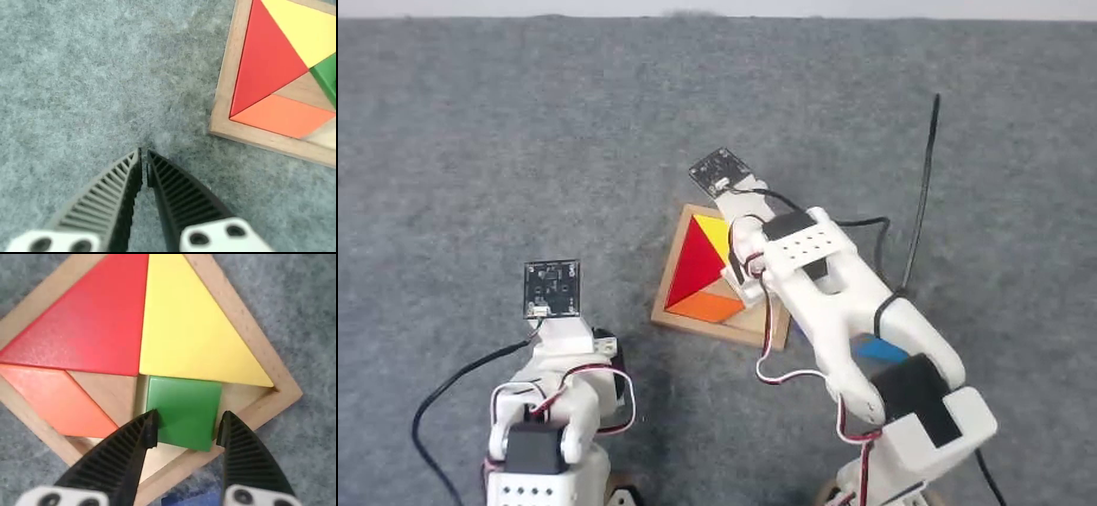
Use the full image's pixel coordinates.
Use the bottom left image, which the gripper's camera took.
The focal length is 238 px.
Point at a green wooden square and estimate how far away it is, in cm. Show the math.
Pixel: (185, 410)
Edge pixels: (146, 408), (215, 417)
Apparent size = sqrt((215 - 146)**2 + (417 - 408)**2) = 70 px
True size ~ 3.5 cm
Depth = focal length * true size / apparent size = 238 * 3.5 / 70 = 11.9 cm
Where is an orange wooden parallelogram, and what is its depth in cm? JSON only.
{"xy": [58, 403], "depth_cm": 12.2}
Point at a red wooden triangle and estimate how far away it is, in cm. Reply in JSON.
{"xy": [89, 322], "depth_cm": 11.2}
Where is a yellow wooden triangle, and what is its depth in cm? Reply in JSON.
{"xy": [189, 332], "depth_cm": 11.4}
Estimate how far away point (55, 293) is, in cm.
11.0
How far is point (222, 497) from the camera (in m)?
0.07
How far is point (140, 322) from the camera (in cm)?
11.2
